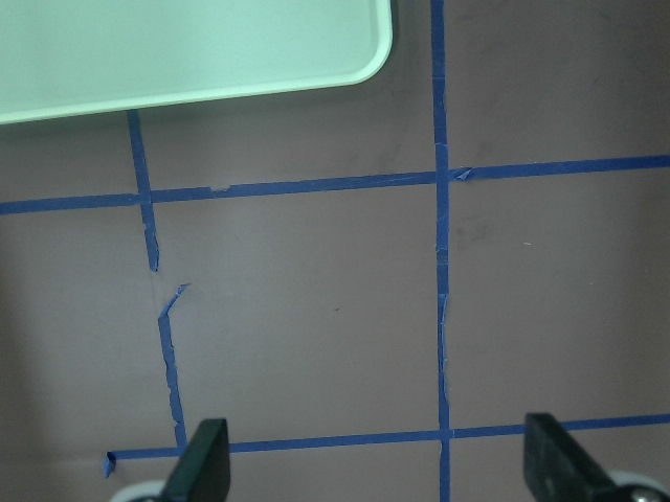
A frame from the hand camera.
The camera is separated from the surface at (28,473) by 456 millimeters.
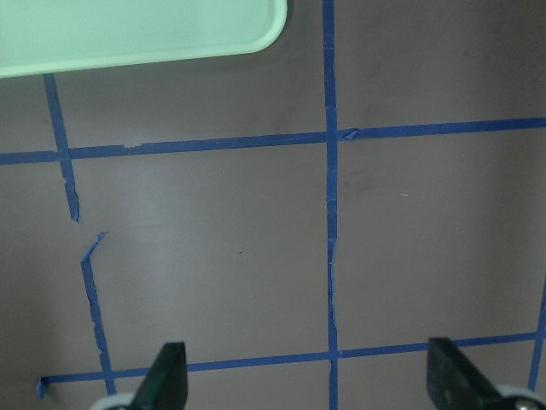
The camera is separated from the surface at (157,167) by 364 millimeters.
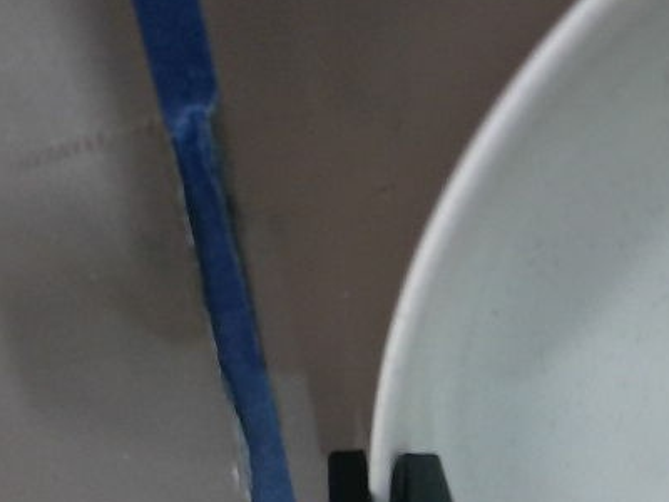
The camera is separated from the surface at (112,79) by 127 millimeters.
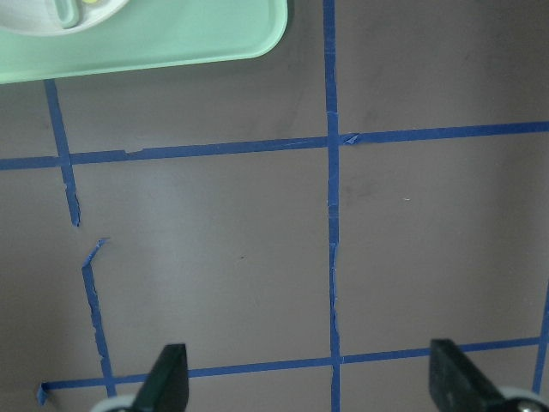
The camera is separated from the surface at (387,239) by 400 millimeters.
